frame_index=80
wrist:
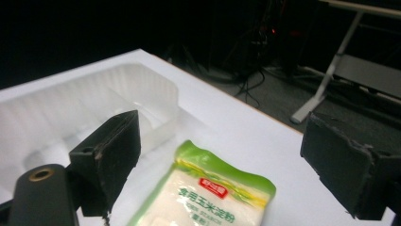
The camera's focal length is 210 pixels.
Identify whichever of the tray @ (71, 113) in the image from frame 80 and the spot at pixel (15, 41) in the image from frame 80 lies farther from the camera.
the spot at pixel (15, 41) in the image from frame 80
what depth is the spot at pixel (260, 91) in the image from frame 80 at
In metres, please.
1.743 metres
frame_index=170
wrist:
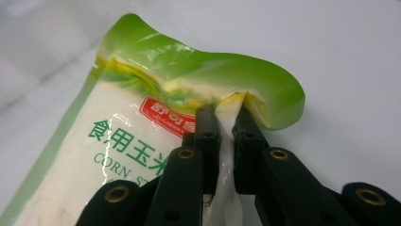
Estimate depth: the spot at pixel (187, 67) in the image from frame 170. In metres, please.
0.131 metres
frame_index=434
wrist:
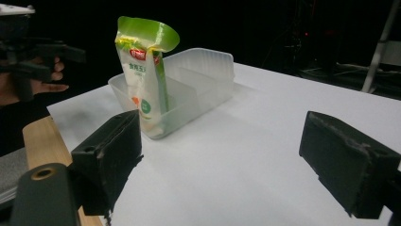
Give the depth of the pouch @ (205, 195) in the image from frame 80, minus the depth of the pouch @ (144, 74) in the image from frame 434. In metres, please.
-0.083 metres
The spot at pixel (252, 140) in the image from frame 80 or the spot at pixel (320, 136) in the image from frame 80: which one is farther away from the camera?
the spot at pixel (252, 140) in the image from frame 80
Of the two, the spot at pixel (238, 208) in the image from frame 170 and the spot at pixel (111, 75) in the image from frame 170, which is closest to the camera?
the spot at pixel (238, 208) in the image from frame 170
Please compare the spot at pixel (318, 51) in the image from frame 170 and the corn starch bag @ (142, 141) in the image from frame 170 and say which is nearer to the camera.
the corn starch bag @ (142, 141) in the image from frame 170
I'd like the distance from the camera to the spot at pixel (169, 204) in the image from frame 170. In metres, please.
0.051 metres
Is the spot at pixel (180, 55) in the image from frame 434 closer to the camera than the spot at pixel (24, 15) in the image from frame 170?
no
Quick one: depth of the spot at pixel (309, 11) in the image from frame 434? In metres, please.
1.911 metres
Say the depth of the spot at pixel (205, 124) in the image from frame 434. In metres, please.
0.395 metres
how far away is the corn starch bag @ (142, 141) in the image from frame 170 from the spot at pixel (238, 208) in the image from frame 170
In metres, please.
0.049 metres
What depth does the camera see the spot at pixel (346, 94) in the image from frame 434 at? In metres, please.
0.423 metres
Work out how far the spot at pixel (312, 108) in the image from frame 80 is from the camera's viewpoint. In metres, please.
1.537 metres
